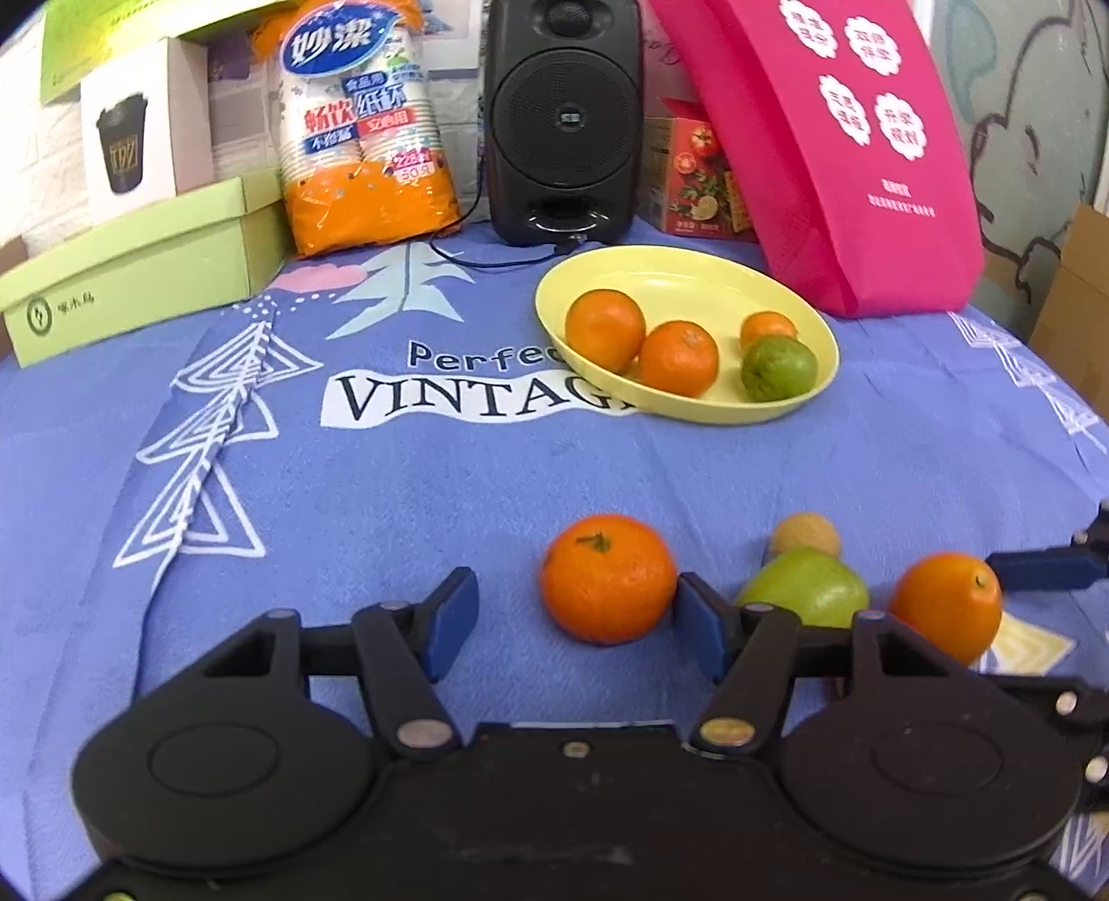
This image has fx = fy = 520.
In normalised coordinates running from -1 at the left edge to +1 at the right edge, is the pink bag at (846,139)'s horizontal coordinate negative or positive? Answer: Positive.
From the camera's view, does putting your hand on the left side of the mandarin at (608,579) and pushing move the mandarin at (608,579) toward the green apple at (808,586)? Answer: Yes.
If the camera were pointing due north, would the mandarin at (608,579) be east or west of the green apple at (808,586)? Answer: West.
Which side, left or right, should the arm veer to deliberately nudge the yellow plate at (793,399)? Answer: Right.
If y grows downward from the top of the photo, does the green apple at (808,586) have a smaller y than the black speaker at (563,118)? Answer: No.
